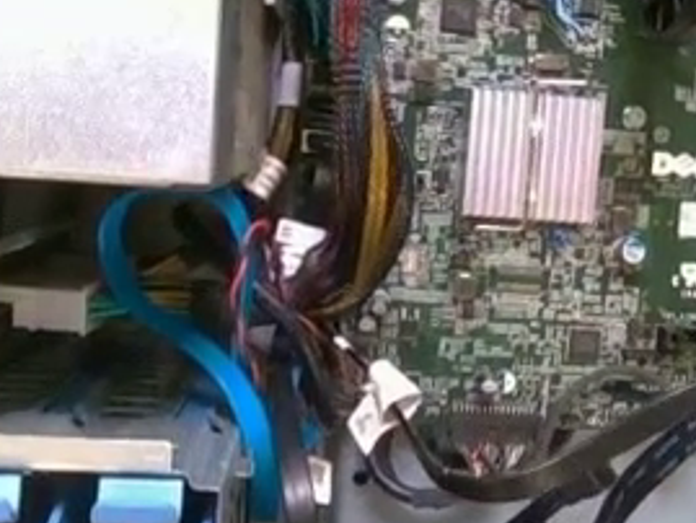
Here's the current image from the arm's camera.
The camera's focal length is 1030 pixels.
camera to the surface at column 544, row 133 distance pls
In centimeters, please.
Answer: 32.5 centimeters
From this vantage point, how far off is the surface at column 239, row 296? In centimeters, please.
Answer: 24.5 centimeters
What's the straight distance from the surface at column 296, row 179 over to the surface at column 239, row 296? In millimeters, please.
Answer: 91 millimeters
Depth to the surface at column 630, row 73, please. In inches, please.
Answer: 13.0 inches
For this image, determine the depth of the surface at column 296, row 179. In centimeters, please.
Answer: 32.9 centimeters
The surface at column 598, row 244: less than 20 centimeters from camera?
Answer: No
